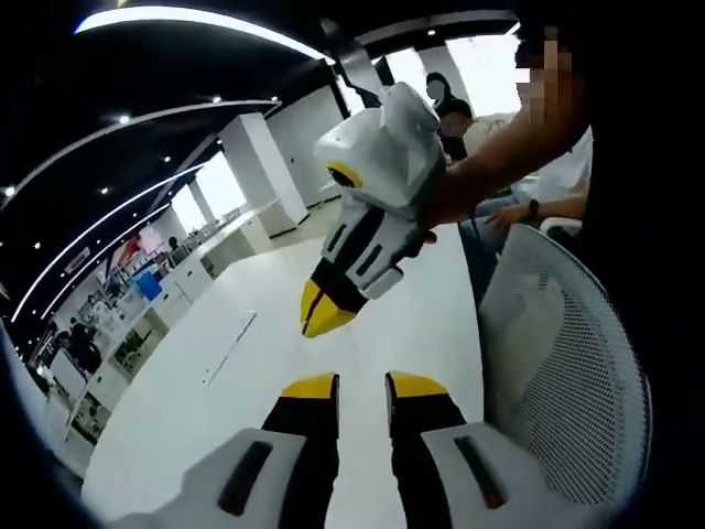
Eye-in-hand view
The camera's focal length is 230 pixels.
What is the distance between the camera and the spot at (273,194) in inches? Answer in a sentence.

In camera coordinates, the spot at (273,194) has a depth of 151.5 inches.

What's the length of the vector from the spot at (475,97) to the spot at (230,354) in inches? Answer in a sentence.

The real-world distance between the spot at (475,97) and the spot at (230,354) is approximately 186.8 inches.

I'd like the distance from the camera to the spot at (516,417). Answer in inches. Answer in a sentence.

The picture puts the spot at (516,417) at a depth of 7.1 inches.

